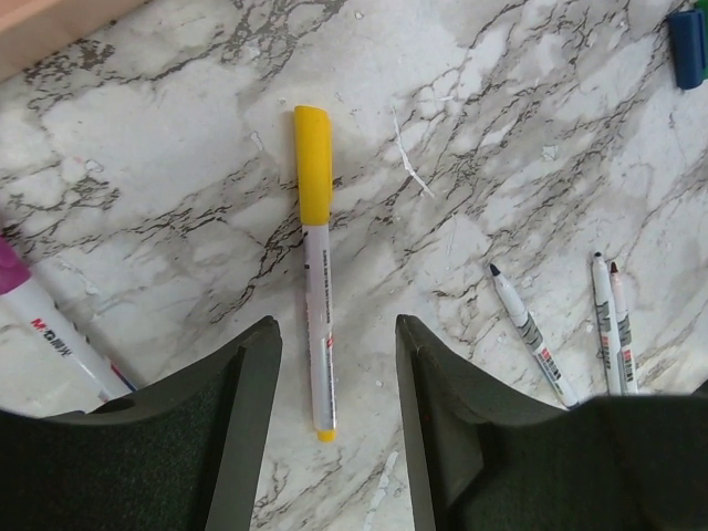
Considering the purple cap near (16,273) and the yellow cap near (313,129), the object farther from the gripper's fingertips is the purple cap.
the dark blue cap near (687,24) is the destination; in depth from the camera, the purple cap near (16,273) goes farther
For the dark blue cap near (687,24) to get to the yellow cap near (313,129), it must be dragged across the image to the left.
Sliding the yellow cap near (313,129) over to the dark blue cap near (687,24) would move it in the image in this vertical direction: up.
